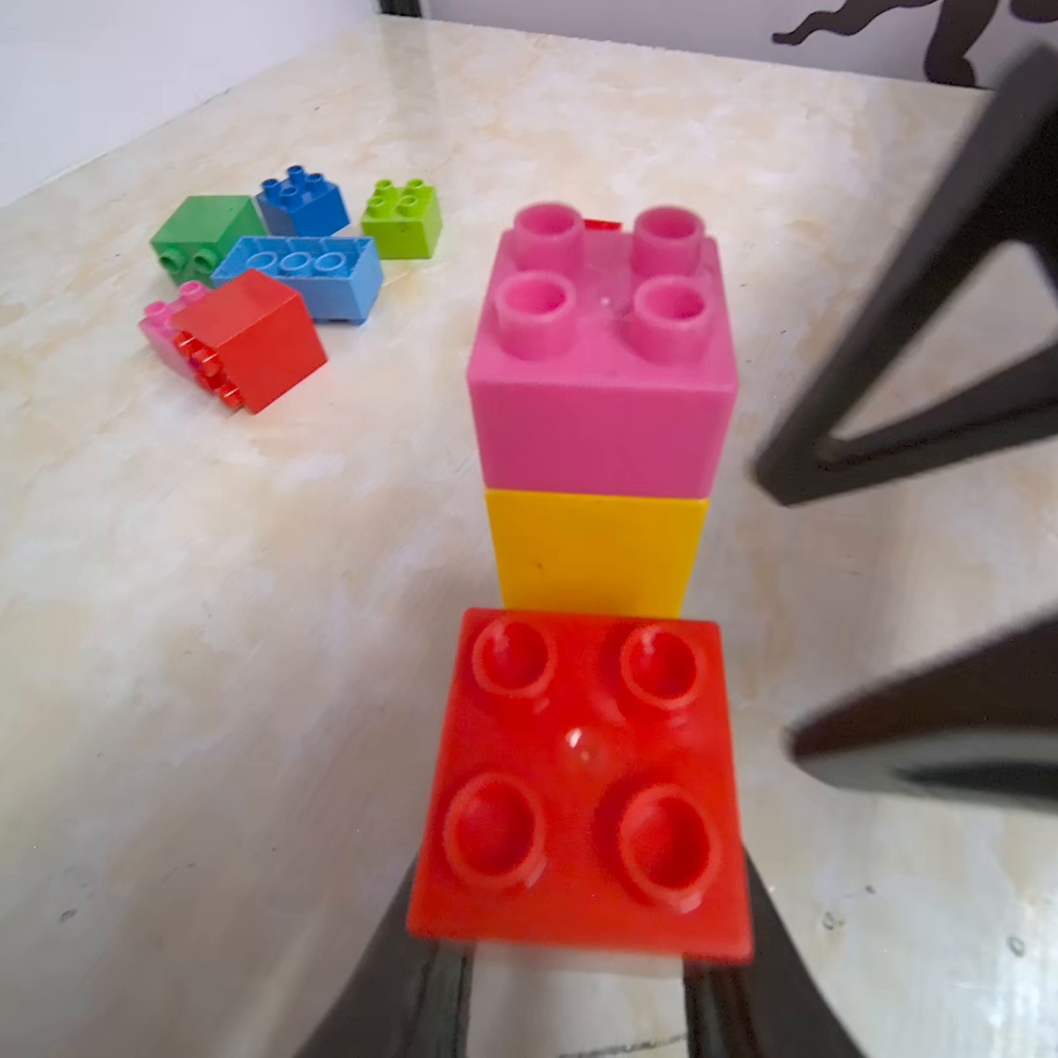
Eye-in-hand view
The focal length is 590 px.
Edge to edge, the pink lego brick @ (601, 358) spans 0.030 m.
